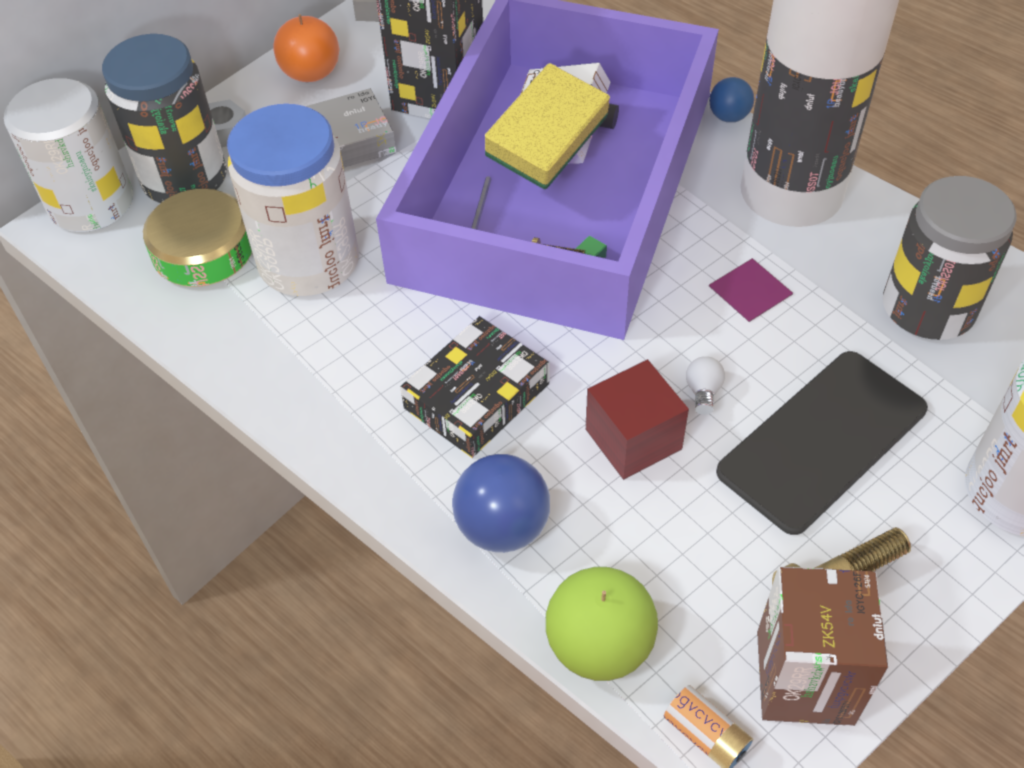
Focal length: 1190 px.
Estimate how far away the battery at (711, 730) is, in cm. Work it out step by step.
Real size: about 5.2 cm
Edges: (674, 699), (742, 757)
Apparent size = sqrt((742 - 674)^2 + (757 - 699)^2) = 89 px
Depth = focal length * real size / apparent size = 1190 * 5.2 / 89 = 69.5 cm
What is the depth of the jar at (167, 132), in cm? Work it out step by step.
Real size: about 12.9 cm
Edges: (138, 35), (184, 190)
Apparent size = sqrt((184 - 138)^2 + (190 - 35)^2) = 162 px
Depth = focal length * real size / apparent size = 1190 * 12.9 / 162 = 94.8 cm
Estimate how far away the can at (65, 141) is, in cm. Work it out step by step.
Real size: about 12.6 cm
Edges: (38, 82), (105, 226)
Apparent size = sqrt((105 - 38)^2 + (226 - 82)^2) = 159 px
Depth = focal length * real size / apparent size = 1190 * 12.6 / 159 = 94.3 cm
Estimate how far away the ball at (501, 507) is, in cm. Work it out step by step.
Real size: about 6.5 cm
Edges: (501, 454), (501, 552)
Apparent size = 552 - 454 = 98 px
Depth = focal length * real size / apparent size = 1190 * 6.5 / 98 = 78.9 cm
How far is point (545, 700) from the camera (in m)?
1.514
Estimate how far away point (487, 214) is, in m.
1.012
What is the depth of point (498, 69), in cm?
109.3
